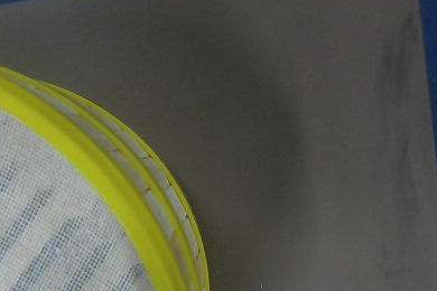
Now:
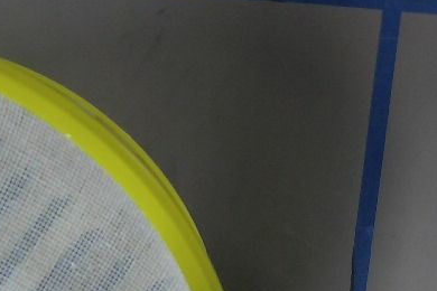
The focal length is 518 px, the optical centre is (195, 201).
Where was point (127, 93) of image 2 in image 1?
out of view
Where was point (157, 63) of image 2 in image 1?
out of view
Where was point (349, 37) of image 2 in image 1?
out of view
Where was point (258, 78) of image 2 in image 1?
out of view
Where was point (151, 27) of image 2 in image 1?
out of view
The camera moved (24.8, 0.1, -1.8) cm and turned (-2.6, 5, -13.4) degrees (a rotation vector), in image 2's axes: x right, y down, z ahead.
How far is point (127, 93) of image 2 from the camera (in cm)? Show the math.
Same point in image 1: out of view, so can't triangulate
Estimated depth ≈ 27.5 cm
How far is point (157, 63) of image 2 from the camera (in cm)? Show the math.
Same point in image 1: out of view, so can't triangulate
Estimated depth ≈ 27.2 cm
